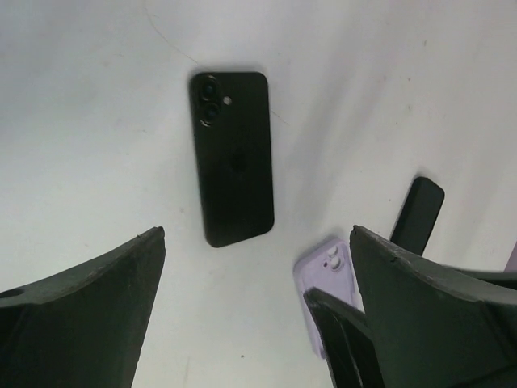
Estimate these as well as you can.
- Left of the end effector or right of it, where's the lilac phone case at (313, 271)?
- right
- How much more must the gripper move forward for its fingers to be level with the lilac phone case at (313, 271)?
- 3.0 in in the pointing direction.
